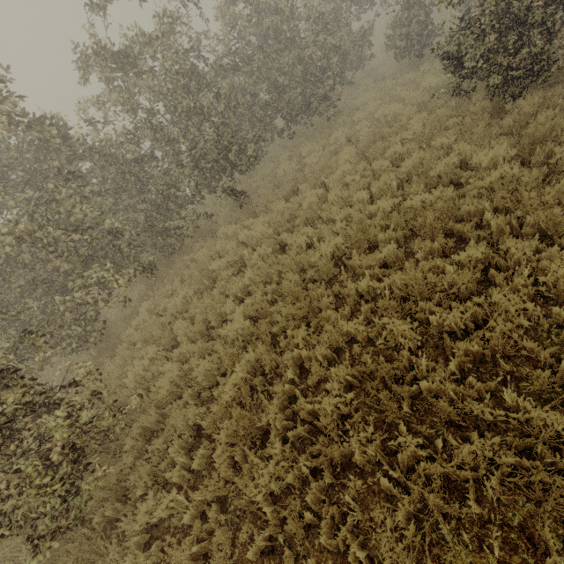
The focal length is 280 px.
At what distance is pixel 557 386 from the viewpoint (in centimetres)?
318

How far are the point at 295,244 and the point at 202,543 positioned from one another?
19.5 feet

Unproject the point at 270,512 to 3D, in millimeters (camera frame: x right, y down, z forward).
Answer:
(-137, 2857, 3496)

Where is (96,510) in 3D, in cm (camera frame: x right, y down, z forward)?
(-313, 386, 476)

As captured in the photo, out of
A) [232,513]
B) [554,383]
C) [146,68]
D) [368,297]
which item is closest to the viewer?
[554,383]

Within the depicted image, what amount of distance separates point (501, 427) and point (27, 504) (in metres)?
5.67

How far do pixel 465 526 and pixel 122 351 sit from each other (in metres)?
8.09

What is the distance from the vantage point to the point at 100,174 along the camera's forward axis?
336 inches

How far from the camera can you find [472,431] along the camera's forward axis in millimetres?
3271

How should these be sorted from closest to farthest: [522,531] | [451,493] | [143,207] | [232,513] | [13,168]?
1. [522,531]
2. [451,493]
3. [232,513]
4. [13,168]
5. [143,207]

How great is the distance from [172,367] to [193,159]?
22.8ft

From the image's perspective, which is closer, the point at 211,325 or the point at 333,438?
the point at 333,438

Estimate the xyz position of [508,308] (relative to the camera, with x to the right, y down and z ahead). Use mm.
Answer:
(2799, 332, 3479)

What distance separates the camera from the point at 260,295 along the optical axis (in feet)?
21.6

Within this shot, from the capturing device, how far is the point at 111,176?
827 centimetres

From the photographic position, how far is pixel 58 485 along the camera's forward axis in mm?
3314

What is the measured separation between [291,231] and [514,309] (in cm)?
599

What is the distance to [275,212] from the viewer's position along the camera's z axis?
8297 mm

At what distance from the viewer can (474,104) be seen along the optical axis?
26.4 feet

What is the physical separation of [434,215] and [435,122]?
14.5 ft

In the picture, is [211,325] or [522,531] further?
[211,325]

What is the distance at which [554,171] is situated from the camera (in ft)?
17.5

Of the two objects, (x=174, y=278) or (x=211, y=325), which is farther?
(x=174, y=278)
